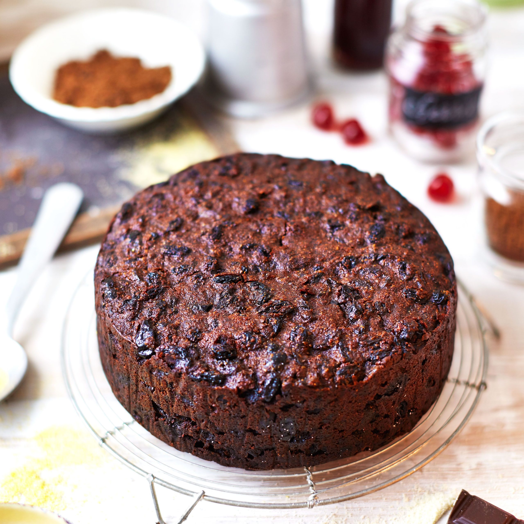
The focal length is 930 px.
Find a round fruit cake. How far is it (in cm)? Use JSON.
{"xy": [275, 311], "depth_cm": 51.5}
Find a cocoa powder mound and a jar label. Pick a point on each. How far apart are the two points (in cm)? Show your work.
Cocoa powder mound: at (108, 81), depth ~ 71.1 cm
Jar label: at (440, 108), depth ~ 67.0 cm
Gap in the image plane ~ 24.7 cm
Depth gap = 71.1 - 67.0 = 4.1 cm
Straight-line distance = sqrt(gap in the image plane**2 + depth gap**2) = sqrt(24.7**2 + 4.1**2) = 25.0 cm
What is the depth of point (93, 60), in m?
0.74
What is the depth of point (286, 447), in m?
0.51
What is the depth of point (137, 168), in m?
0.70
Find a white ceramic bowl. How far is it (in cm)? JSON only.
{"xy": [119, 42], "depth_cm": 75.9}
